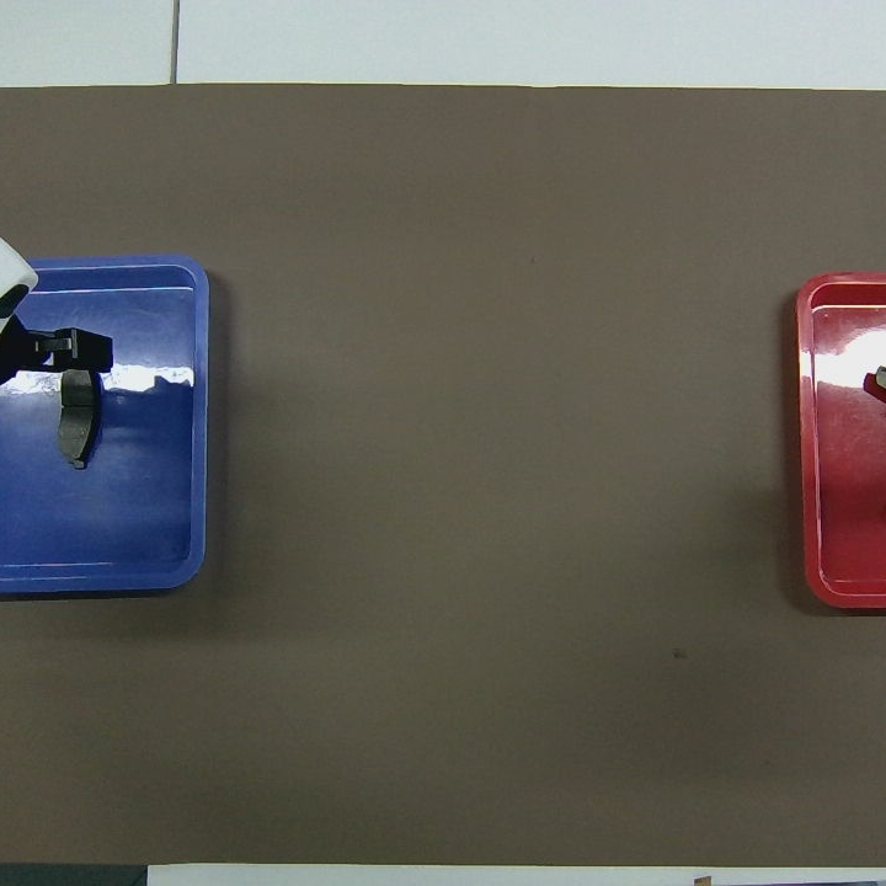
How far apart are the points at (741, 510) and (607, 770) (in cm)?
28.8
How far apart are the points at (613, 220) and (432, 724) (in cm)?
54.5
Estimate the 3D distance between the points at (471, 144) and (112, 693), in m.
0.663
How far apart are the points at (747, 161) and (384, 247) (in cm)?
39.3
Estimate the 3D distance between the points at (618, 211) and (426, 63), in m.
0.264
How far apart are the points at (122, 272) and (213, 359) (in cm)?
13.1
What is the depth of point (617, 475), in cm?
85.3
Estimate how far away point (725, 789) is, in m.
0.817
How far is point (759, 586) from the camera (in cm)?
84.4
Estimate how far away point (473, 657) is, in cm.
83.7
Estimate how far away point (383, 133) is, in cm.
89.3
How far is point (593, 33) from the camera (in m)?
0.914
